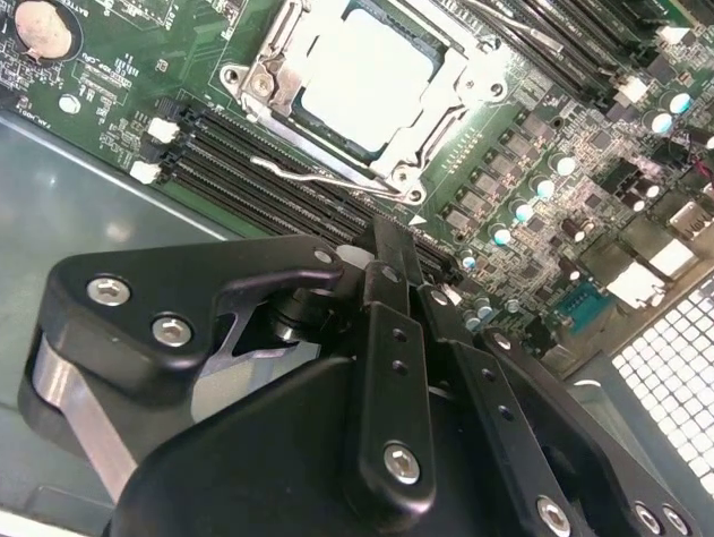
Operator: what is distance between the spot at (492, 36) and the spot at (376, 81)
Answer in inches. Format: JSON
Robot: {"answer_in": 2.0}
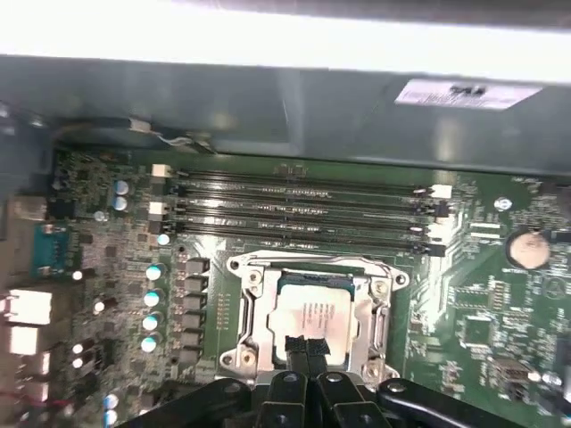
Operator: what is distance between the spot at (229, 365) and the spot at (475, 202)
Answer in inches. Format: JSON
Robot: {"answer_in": 6.7}
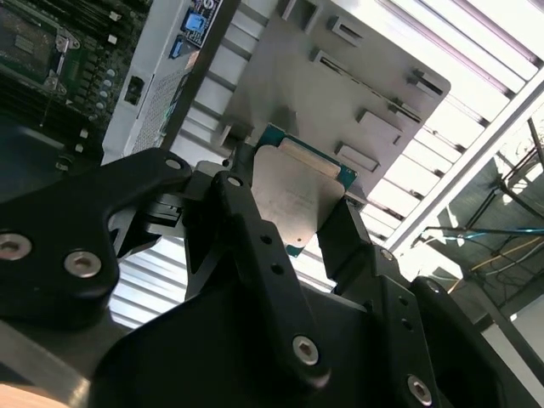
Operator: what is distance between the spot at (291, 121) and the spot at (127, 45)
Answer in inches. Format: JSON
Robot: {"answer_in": 7.6}
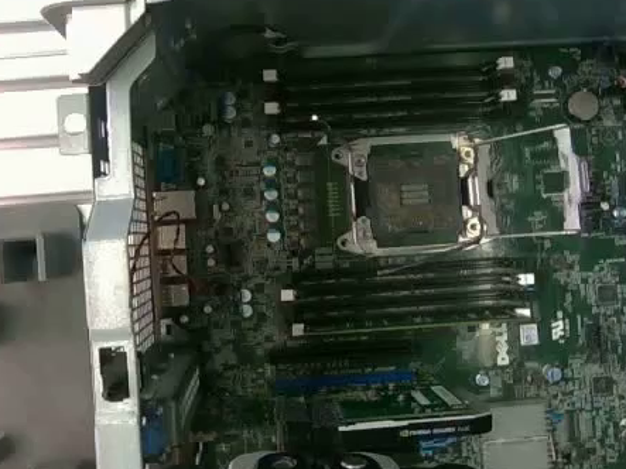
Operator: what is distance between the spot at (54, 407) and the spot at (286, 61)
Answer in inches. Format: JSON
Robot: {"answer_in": 10.7}
